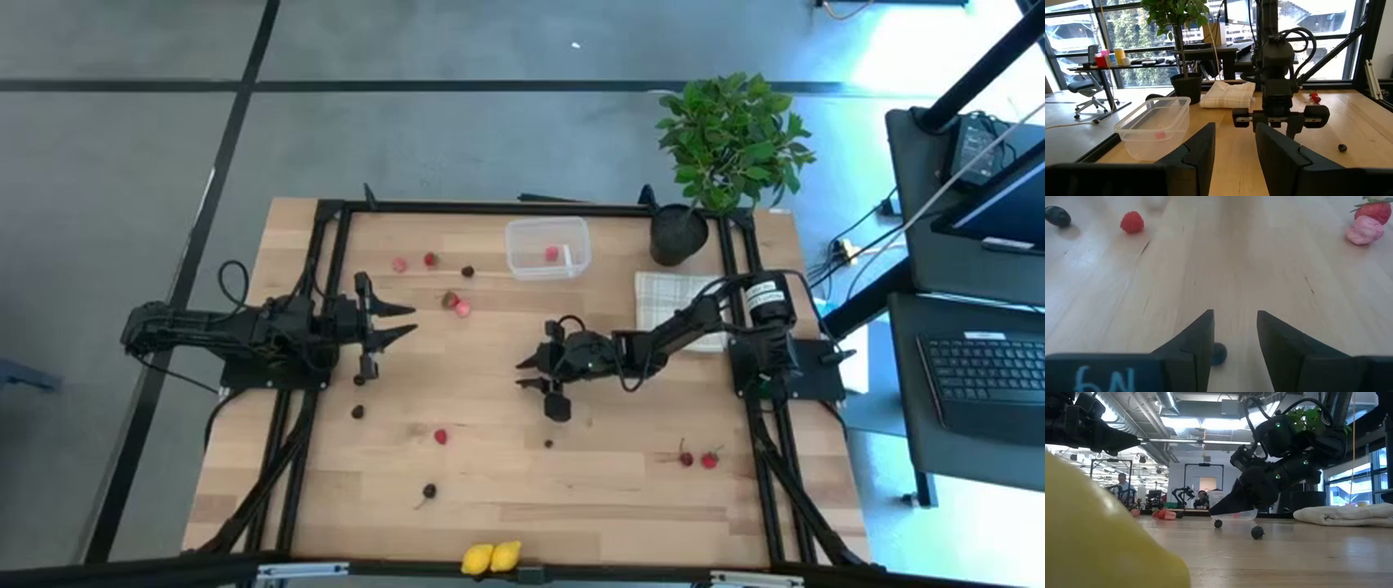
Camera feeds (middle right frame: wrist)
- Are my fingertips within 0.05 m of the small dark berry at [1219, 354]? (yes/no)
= Yes.
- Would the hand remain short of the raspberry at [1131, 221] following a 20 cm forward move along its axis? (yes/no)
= No.
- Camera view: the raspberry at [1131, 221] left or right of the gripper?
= left
